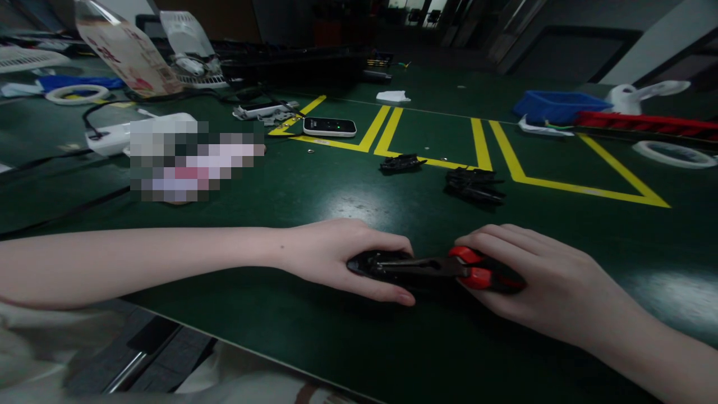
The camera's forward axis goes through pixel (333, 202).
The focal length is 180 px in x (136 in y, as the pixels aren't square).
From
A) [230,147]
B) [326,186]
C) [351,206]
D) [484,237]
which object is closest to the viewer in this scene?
[484,237]

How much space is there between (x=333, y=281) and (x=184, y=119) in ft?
1.488

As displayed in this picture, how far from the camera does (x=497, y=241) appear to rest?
134 mm

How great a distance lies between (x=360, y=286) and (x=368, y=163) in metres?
0.231

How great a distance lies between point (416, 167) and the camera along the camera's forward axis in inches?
11.07

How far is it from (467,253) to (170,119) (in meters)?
0.515

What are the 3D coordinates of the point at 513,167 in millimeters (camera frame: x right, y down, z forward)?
(298, -76, 298)

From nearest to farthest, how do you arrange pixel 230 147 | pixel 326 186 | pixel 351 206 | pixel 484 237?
pixel 484 237 → pixel 351 206 → pixel 326 186 → pixel 230 147

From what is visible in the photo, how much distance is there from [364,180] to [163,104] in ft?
1.760

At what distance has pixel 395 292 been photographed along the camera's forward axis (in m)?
0.126

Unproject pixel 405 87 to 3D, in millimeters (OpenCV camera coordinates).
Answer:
(227, -474, 560)

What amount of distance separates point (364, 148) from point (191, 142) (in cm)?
33.4

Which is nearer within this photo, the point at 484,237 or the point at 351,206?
the point at 484,237

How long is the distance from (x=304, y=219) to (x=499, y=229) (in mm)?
185

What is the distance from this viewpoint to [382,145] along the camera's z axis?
12.93 inches

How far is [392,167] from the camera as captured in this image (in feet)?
0.900

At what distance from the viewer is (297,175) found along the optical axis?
0.265 metres

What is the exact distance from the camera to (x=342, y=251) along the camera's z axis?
136 millimetres

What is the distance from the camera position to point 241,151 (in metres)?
0.286

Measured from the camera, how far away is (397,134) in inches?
14.31

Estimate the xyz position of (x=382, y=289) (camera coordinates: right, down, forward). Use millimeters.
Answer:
(34, 82, 126)

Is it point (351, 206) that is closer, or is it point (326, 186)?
point (351, 206)
